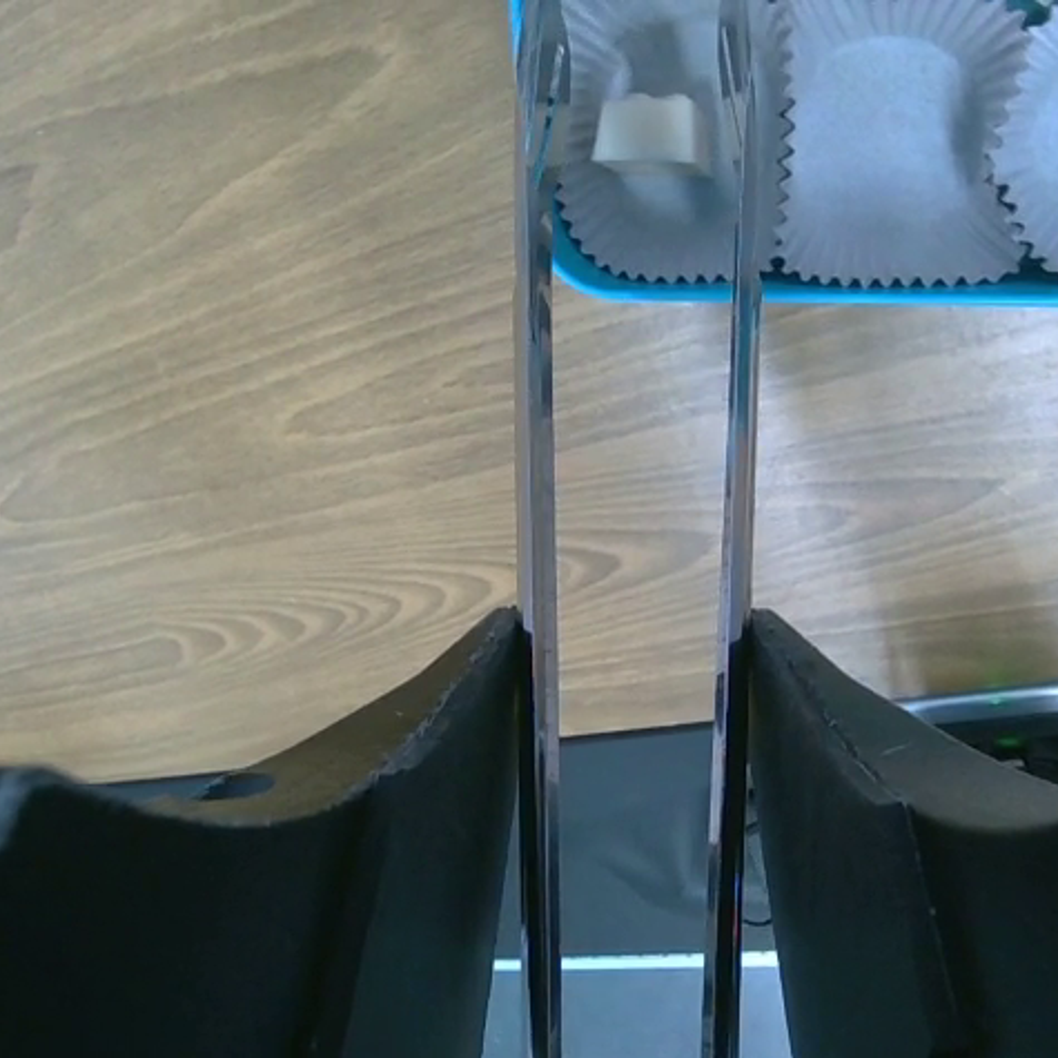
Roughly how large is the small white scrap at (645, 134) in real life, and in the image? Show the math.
Real size ~ 2.7 cm
Edges: (598, 134), (704, 134)
Size in pixels = 704 - 598 = 106 px
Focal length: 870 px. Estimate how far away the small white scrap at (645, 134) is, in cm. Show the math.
Depth = focal length * real size / size in pixels = 870 * 2.7 / 106 = 22.2 cm
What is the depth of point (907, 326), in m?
0.246
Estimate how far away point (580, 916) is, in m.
0.389
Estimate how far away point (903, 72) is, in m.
0.198
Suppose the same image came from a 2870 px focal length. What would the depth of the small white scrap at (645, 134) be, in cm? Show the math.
Depth = focal length * real size / size in pixels = 2870 * 2.7 / 106 = 73.1 cm
